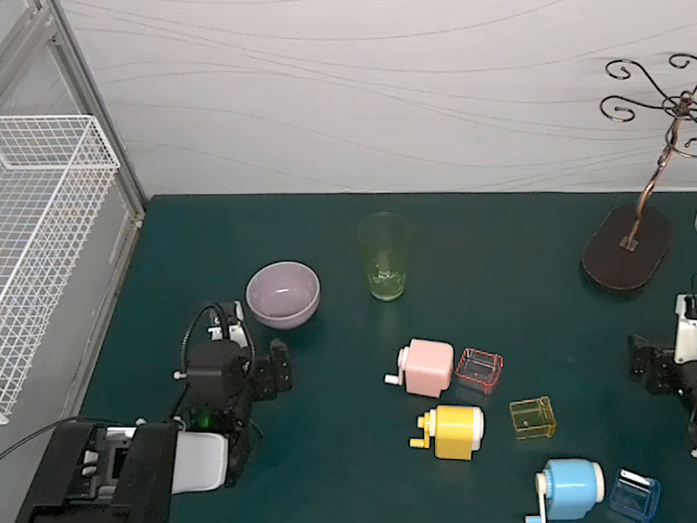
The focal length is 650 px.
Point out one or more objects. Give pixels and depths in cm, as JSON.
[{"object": "yellow transparent tray", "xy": [538, 414], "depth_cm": 96.6}, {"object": "lilac ceramic bowl", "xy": [284, 293], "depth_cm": 104.7}, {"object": "red transparent tray", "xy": [482, 374], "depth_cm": 99.5}, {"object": "green glass tumbler", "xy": [386, 252], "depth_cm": 100.2}, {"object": "copper glass holder stand", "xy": [631, 244], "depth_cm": 114.4}]
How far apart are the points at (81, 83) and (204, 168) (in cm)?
26.0
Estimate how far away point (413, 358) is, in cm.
93.8
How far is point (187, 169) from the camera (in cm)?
122.1
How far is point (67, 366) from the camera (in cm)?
103.0
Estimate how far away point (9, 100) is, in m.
0.838
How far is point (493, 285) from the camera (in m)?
1.111
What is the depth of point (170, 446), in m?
0.512
